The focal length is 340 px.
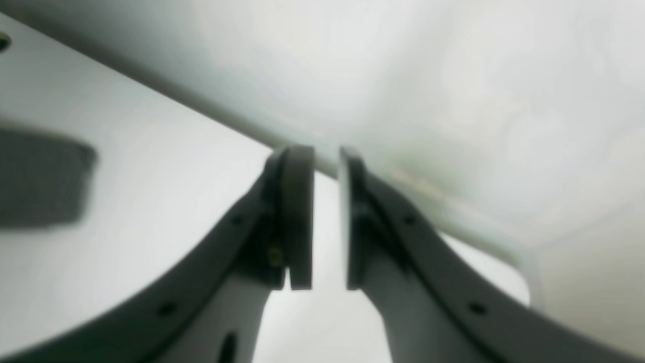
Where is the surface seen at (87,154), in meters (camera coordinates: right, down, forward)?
(-0.373, -0.043, 0.541)

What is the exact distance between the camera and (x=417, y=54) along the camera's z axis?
44.1cm

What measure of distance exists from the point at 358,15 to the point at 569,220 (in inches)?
18.19

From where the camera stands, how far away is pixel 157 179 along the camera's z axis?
549 mm

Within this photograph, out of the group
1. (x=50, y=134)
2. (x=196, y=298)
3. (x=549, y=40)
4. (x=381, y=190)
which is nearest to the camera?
(x=196, y=298)

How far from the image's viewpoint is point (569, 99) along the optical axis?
16.29 inches

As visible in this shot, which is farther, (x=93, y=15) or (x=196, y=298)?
(x=93, y=15)

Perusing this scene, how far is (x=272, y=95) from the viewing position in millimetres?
578

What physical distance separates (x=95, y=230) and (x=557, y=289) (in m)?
0.788

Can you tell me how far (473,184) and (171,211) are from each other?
48.9 centimetres

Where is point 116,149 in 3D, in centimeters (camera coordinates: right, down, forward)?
(-33.6, -5.2, 55.7)

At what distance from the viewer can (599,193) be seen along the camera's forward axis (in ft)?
1.605

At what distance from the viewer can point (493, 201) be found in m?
0.575

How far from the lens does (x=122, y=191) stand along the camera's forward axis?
0.526 metres

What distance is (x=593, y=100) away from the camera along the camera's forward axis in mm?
403

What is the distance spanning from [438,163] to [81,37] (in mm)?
687

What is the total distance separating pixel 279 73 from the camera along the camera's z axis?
540 mm

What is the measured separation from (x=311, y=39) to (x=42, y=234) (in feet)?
1.518

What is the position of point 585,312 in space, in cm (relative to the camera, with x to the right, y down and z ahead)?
(48.0, 23.9, 60.7)

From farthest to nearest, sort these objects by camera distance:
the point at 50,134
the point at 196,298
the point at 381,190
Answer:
the point at 50,134
the point at 381,190
the point at 196,298

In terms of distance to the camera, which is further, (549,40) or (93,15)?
(93,15)

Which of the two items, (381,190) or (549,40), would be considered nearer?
(381,190)

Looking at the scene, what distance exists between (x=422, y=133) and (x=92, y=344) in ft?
1.708
